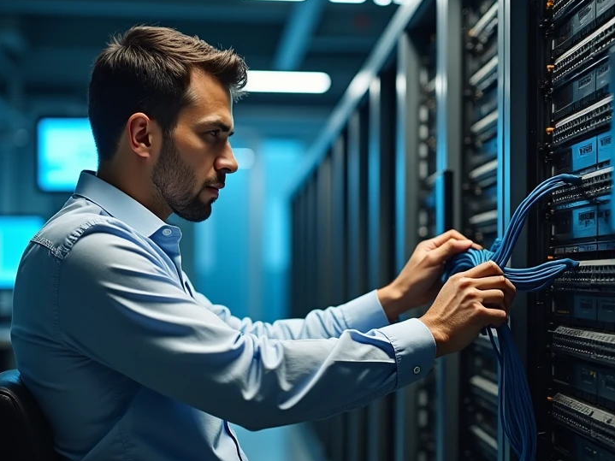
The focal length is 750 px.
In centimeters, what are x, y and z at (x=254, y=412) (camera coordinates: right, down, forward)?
(-8, 28, 114)

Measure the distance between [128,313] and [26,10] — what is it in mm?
5202

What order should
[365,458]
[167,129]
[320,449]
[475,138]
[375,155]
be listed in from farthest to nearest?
[320,449]
[365,458]
[375,155]
[475,138]
[167,129]

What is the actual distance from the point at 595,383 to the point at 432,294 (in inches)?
20.1

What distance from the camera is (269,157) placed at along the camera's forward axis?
31.8 ft

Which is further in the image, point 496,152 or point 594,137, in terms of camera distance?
point 496,152

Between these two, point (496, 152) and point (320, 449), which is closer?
point (496, 152)

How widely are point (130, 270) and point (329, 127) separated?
2.84m

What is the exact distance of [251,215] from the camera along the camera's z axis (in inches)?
341

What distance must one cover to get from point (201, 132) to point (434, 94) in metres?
0.86

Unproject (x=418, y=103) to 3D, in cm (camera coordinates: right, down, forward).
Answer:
(31, -35, 206)

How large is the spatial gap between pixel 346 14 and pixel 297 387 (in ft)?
15.4

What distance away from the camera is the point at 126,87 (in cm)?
140

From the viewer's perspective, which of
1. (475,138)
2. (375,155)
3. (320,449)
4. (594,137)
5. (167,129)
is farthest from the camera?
(320,449)

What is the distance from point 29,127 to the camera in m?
7.88

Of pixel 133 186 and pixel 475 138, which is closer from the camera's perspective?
pixel 133 186

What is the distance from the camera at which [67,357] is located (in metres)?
1.23

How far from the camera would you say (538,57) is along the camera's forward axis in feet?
4.22

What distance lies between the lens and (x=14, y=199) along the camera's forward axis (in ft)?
29.1

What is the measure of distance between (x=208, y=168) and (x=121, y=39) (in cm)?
33

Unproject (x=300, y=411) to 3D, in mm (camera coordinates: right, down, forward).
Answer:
(-10, 281, 1164)

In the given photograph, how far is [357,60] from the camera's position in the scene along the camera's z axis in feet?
22.3

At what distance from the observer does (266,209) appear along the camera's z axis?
927cm
